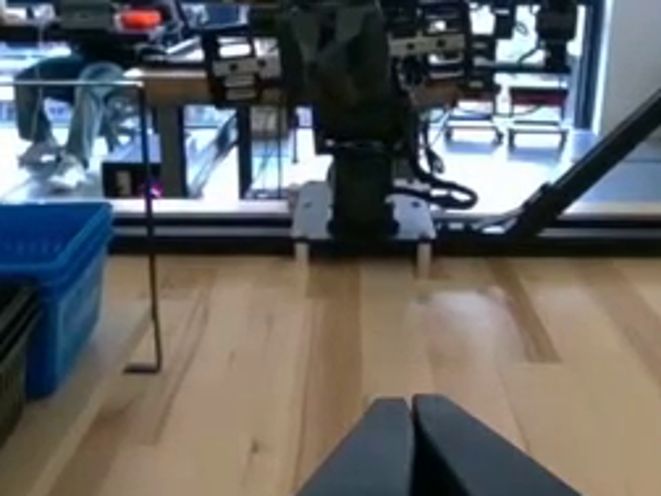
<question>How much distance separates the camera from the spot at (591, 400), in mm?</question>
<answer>516 millimetres</answer>
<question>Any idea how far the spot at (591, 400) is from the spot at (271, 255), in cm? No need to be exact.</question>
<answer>35 centimetres</answer>
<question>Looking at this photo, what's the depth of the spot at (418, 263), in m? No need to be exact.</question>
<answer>0.75 metres</answer>
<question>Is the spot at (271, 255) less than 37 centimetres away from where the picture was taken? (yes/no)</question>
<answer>no</answer>
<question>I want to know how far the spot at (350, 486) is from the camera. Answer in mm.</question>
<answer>78 millimetres</answer>
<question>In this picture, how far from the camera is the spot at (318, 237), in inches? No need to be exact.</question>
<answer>30 inches</answer>
